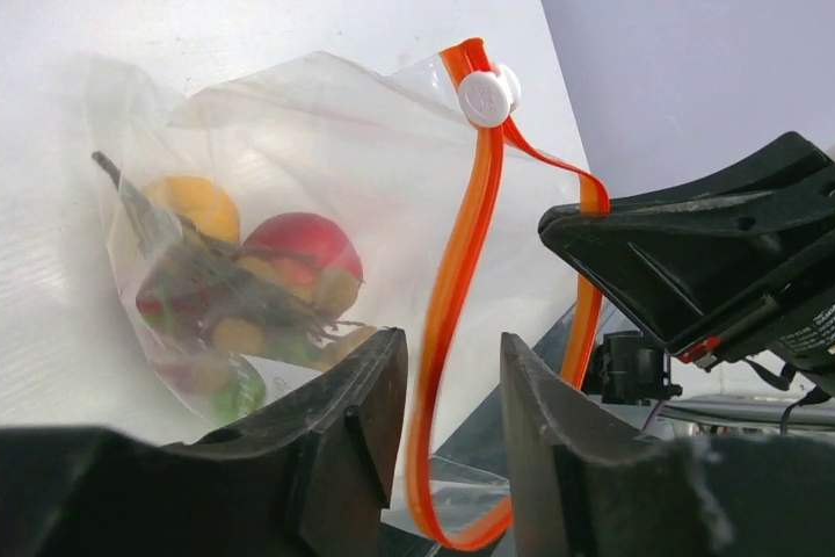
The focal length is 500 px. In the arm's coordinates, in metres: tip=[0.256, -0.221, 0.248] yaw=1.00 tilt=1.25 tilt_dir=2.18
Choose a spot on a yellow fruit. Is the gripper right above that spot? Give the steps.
Yellow fruit: pixel (184, 194)
Going straight down, the gripper lands at: (172, 357)
Gap right in the image ≈ -0.004 m
Gap up in the image ≈ 0.102 m
Image right, in the arm's axes = (cos(yaw), sin(yaw)) = (cos(1.00), sin(1.00)) = (0.540, 0.841)
Image up, in the arm's axes = (-sin(yaw), cos(yaw)) = (-0.841, 0.540)
Move = gap right · image right + gap up · image up = -0.004 · (0.540, 0.841) + 0.102 · (-0.841, 0.540) = (-0.088, 0.052) m
Target = tip + move = (0.256, -0.221) + (-0.088, 0.052) = (0.168, -0.169) m
Distance to move = √((-0.088)² + 0.052²) = 0.102 m
Lined up (within 0.02 m)? 0.102 ≥ 0.02, so no
